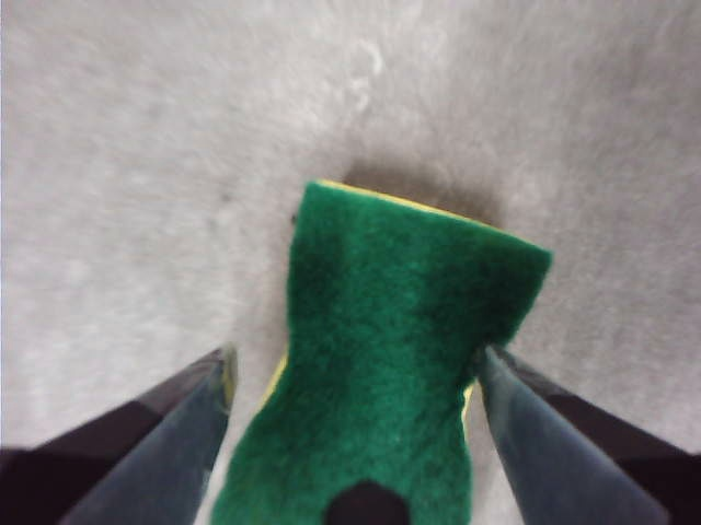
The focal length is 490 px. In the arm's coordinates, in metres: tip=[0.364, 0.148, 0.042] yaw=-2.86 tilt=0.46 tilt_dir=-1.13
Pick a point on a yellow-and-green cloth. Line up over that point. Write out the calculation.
Yellow-and-green cloth: at (394, 350)
Going straight down, the gripper lands at: (358, 356)
Error right in the picture: about 0.010 m
Error up in the picture: about 0.003 m
Picture right, in the arm's axes = (cos(yaw), sin(yaw)) = (cos(-2.86), sin(-2.86)) = (-0.961, -0.278)
Picture up, in the arm's axes = (-sin(yaw), cos(yaw)) = (0.278, -0.961)
Move = error right * picture right + error up * picture up = 0.010 * (-0.961, -0.278) + 0.003 * (0.278, -0.961) = (-0.009, -0.006) m
Goal = tip + move = (0.364, 0.148) + (-0.009, -0.006) = (0.355, 0.142) m
Distance to move = sqrt((-0.009)^2 + (-0.006)^2) = 0.011 m
Lined up already (within 0.02 m)? 0.011 < 0.02, so yes
